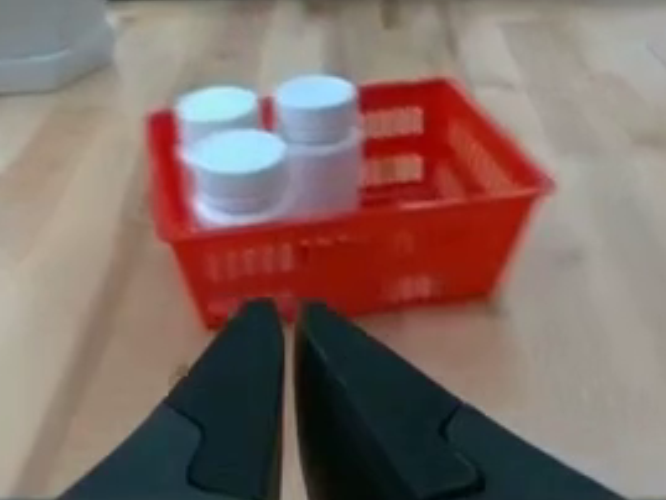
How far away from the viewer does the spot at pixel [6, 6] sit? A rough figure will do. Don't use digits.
Fifty centimetres
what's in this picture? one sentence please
a dark gripper points toward a red plastic basket holding three white-lidded bottles on a light wooden surface.
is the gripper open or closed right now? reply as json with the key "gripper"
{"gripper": "closed"}
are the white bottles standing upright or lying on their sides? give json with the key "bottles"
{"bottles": "upright"}
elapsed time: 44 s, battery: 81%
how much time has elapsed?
44 seconds
